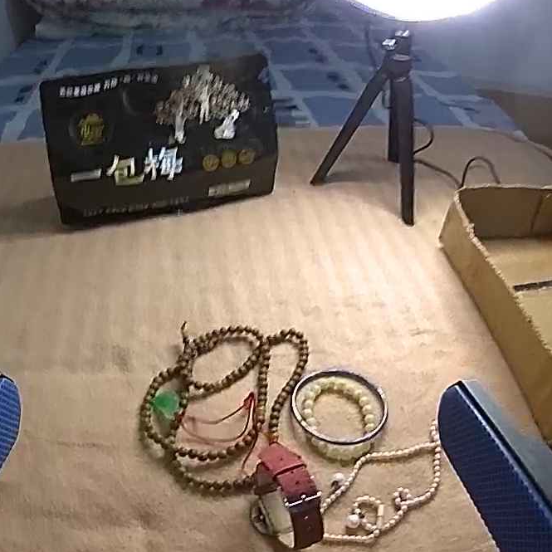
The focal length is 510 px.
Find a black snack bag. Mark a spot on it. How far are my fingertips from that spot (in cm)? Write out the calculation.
Where the fingertips would meet: at (222, 367), depth: about 13.1 cm
Black snack bag: at (188, 136), depth: about 51.4 cm
Ahead = object depth - fingertip depth = 51.4 - 13.1 = 38.3 cm
Right of the fingertips: about -3.6 cm
Down from the fingertips: about -13.4 cm
Total distance = sqrt(ahead^2 + right^2 + down^2) = sqrt(38.3^2 + (-3.6)^2 + (-13.4)^2) = 40.7 cm
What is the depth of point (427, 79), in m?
0.97
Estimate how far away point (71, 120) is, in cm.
47.1
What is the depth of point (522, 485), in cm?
6.8
